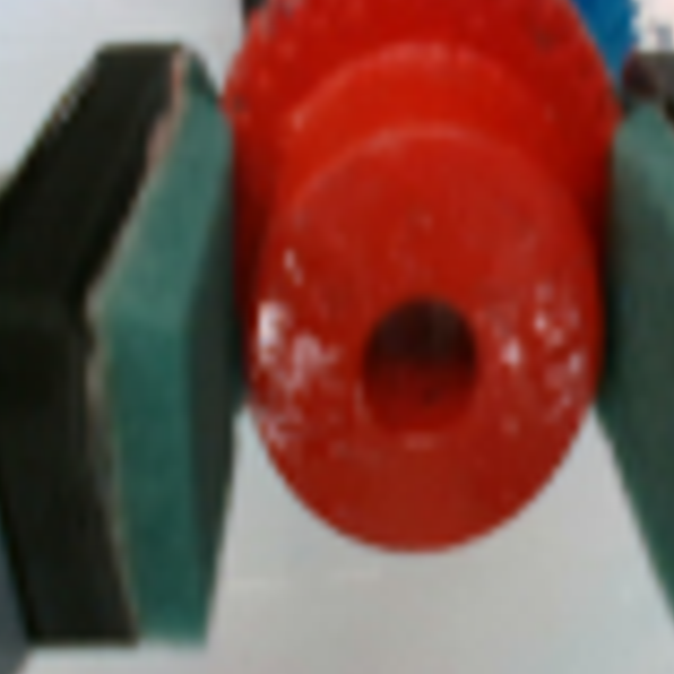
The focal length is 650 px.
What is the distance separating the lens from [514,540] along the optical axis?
0.367 m

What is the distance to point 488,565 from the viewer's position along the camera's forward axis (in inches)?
14.59

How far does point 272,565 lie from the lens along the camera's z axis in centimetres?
36.9

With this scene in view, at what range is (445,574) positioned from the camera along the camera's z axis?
37.1 centimetres

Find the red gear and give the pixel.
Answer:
(419, 306)

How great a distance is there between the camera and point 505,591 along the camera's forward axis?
1.227 feet

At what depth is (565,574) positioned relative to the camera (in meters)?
0.372
